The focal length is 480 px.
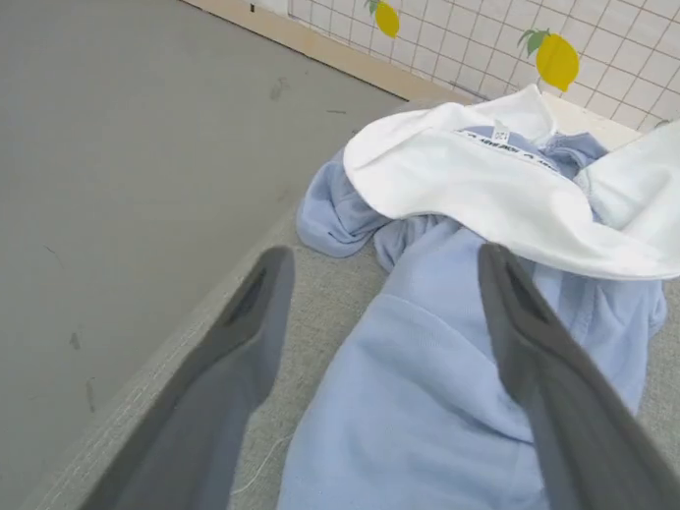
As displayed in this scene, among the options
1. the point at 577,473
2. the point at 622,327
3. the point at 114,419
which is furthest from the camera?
the point at 114,419

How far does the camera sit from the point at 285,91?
103.8cm

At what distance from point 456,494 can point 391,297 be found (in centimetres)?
8.9

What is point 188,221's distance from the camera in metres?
0.80

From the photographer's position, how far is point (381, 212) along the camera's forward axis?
28.1cm

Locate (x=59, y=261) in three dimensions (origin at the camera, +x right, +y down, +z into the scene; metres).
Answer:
(-0.413, 0.009, 0.726)

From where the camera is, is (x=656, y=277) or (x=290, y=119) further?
(x=290, y=119)

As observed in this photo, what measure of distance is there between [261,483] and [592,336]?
16.8cm

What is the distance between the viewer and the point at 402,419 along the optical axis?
0.706 ft

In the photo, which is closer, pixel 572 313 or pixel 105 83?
pixel 572 313

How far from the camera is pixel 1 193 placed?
2.600ft

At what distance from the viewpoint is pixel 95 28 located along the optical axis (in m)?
1.11

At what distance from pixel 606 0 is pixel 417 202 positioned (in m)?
0.71

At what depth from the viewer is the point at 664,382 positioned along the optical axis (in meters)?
0.26

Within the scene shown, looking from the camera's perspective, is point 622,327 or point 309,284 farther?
point 309,284

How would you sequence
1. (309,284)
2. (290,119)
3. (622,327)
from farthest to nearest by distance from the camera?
(290,119), (309,284), (622,327)

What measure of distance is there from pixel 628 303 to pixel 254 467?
0.20 m

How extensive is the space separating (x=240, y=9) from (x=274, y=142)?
41.9 cm

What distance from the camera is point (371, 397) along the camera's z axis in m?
0.22

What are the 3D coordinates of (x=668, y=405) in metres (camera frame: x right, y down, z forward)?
(0.179, 0.082, 0.254)

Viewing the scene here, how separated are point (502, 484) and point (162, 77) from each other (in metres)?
1.05

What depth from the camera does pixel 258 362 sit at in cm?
8.8

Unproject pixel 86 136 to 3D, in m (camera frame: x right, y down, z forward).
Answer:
(-0.466, -0.221, 0.893)
